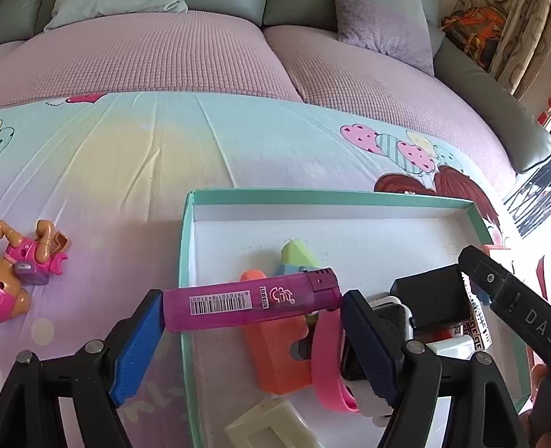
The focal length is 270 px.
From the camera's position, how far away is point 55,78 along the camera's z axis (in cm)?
24.2

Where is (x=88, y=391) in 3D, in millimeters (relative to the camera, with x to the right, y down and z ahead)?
(-48, 45, 46)

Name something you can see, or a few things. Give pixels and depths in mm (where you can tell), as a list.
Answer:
- pink band [329,363]
- cream buckle [284,440]: 90 mm
- magenta lighter [250,301]: 110 mm
- orange toy [280,354]: 120 mm
- cartoon-print cloth [103,169]: 175 mm
- teal-edged white tray [340,199]: 188 mm

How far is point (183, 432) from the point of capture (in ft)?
0.339

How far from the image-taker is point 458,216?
246 mm

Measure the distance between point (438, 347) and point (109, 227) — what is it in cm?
21.9

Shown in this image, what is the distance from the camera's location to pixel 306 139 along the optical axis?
255 millimetres

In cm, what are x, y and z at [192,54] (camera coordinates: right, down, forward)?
(-12.4, -26.7, 33.9)

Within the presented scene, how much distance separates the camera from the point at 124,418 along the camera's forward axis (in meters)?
0.097

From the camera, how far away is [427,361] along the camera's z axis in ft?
0.215

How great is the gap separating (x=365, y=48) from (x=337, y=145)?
1.929ft

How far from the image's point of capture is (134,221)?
0.161 m

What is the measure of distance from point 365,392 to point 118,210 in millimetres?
185

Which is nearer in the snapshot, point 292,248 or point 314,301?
point 314,301

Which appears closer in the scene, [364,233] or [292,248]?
[292,248]

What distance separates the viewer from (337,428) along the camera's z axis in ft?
0.391

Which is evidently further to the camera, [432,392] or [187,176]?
[187,176]

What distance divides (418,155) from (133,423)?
0.393 meters
